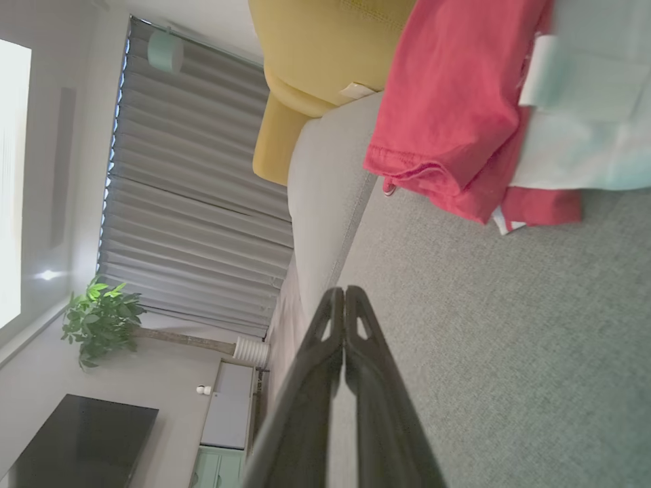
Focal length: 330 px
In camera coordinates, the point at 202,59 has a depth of 135.5 in.
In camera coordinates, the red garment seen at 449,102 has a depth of 6.9 in.
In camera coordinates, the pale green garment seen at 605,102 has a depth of 4.9 in.
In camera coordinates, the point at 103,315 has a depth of 126.8 in.
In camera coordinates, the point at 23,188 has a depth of 108.1 in.
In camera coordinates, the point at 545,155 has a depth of 5.5 in.
